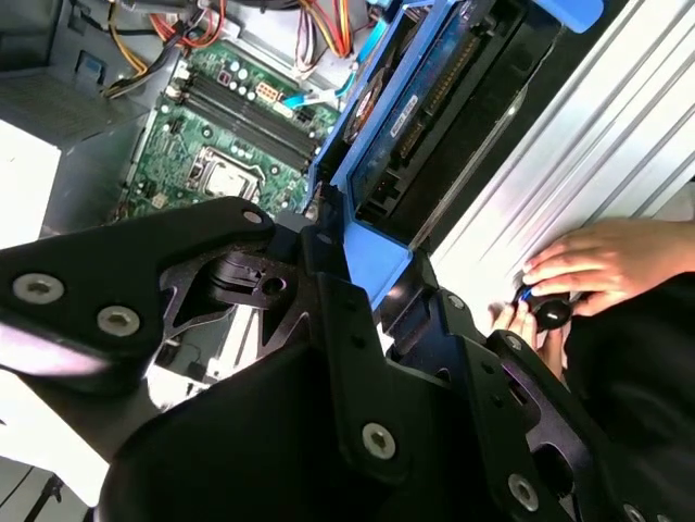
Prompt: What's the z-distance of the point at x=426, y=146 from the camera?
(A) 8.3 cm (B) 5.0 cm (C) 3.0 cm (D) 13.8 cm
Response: (D)

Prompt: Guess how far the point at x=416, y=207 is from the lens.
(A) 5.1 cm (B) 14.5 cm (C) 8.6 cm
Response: (B)

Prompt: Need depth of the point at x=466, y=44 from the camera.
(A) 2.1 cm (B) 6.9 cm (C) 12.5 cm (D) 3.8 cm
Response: (C)

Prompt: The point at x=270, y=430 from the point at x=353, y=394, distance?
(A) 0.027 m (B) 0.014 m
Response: (B)

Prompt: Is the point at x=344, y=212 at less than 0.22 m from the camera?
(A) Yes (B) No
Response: (A)

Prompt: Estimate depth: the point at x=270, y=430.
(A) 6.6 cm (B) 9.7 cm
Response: (A)

